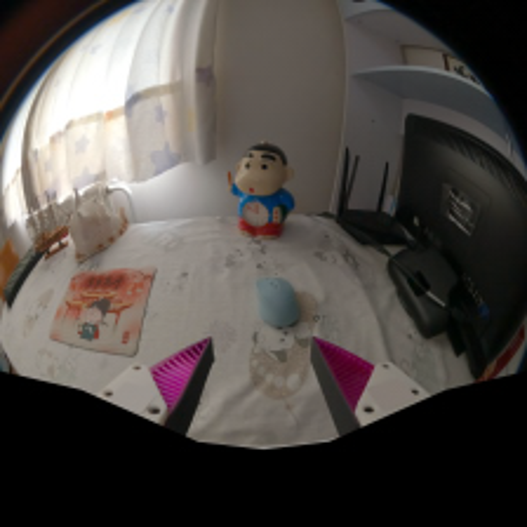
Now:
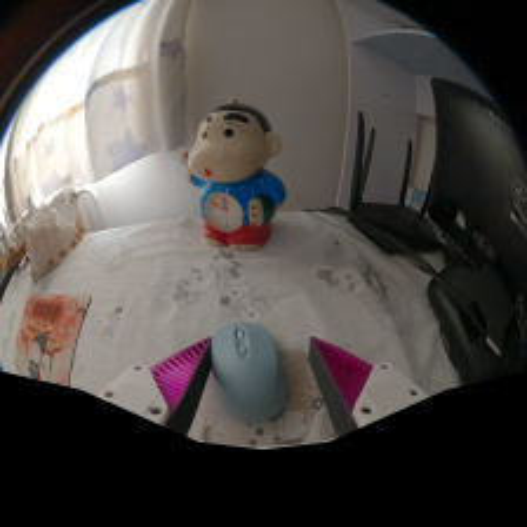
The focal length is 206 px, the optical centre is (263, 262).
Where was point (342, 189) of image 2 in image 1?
[334, 197]
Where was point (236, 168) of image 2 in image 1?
[268, 188]
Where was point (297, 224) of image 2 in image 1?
[300, 224]
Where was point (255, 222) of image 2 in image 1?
[276, 221]
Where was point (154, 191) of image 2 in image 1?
[183, 193]
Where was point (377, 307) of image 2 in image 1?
[351, 273]
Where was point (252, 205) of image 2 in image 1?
[275, 211]
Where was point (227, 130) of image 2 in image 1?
[263, 165]
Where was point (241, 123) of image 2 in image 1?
[271, 160]
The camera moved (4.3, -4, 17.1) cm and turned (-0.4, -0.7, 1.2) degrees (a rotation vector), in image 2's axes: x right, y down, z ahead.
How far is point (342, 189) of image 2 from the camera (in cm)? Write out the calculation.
In image 1: (334, 197)
Lens distortion: too large to triangulate
Estimated depth ≈ 56.5 cm
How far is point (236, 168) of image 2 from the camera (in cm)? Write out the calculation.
In image 1: (268, 188)
Lens distortion: too large to triangulate
Estimated depth ≈ 22.3 cm
